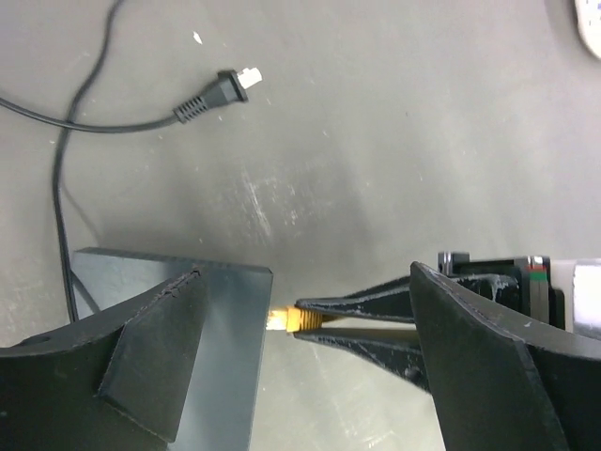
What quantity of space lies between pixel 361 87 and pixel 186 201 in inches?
6.34

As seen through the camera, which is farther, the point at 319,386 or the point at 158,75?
the point at 319,386

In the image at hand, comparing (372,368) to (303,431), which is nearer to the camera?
(303,431)

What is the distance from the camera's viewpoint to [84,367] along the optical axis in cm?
6.9

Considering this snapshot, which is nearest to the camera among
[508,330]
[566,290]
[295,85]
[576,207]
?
[508,330]

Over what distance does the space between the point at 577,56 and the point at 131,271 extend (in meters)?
0.51

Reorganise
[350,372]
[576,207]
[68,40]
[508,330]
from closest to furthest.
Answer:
1. [508,330]
2. [68,40]
3. [350,372]
4. [576,207]

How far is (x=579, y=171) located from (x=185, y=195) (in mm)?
441

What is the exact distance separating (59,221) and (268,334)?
14.7 cm

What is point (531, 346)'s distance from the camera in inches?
2.67

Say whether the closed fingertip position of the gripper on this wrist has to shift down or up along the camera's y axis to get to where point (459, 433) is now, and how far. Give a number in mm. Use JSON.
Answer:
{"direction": "down", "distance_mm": 38}

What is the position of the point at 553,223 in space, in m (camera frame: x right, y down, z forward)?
(0.273, -0.003, 0.399)

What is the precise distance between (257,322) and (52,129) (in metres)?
0.16

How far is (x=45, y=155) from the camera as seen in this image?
0.651 feet

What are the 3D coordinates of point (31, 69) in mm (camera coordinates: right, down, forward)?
(-147, -84, 195)

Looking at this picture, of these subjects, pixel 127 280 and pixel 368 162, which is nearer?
pixel 127 280

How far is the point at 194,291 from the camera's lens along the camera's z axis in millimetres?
134

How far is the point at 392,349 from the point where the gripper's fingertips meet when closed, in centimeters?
6.6

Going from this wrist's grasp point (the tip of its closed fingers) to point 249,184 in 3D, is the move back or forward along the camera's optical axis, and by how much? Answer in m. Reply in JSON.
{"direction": "forward", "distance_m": 0.100}

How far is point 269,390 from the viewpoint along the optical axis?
0.26 metres

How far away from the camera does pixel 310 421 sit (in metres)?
0.27

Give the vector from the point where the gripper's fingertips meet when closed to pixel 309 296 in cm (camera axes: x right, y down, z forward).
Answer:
(0.2, 3.3, 12.1)

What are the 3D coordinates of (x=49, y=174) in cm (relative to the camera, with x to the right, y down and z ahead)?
(-14.1, -2.8, 19.9)

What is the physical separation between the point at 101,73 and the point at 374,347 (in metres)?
0.21

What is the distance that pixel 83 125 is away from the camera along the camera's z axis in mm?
204

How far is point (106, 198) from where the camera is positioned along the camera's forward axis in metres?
0.21

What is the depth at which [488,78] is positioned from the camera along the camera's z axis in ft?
1.16
